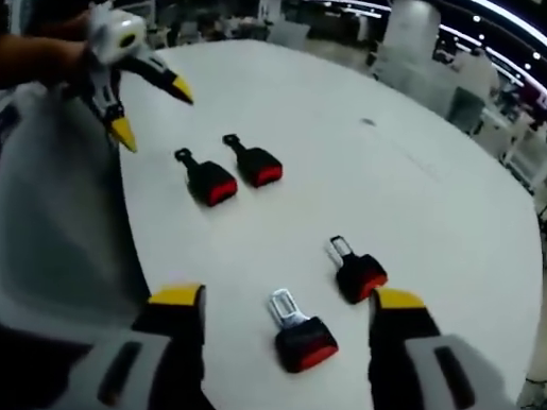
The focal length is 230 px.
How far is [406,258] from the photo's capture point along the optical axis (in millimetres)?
277

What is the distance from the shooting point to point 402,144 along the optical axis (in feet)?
1.665

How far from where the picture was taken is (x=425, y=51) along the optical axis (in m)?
3.053

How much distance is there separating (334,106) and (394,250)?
47.6 cm

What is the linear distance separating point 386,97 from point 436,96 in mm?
777

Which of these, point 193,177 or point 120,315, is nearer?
point 120,315

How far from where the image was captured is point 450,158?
0.515 m

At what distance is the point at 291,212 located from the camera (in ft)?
1.030

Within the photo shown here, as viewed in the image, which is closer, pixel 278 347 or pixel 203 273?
pixel 278 347

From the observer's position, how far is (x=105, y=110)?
0.202 metres

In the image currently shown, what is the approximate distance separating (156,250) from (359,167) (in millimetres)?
372

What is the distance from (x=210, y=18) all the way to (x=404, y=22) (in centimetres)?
415.1

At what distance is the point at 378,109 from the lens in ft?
2.161

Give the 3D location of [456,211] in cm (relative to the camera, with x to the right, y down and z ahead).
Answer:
(38.2, 2.1, 35.7)

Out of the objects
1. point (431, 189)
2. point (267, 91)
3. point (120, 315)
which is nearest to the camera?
point (120, 315)

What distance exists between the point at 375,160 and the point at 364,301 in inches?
12.08

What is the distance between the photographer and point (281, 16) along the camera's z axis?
4000 millimetres

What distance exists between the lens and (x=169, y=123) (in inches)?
17.57

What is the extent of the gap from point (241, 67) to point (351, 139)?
63.1 centimetres

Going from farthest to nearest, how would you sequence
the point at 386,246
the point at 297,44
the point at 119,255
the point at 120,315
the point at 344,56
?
the point at 344,56 → the point at 297,44 → the point at 386,246 → the point at 119,255 → the point at 120,315

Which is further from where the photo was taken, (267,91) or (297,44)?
(297,44)

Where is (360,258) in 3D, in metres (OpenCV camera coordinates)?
(0.102, 0.064, 0.247)

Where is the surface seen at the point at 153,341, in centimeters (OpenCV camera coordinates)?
(-4.1, 4.8, 5.9)
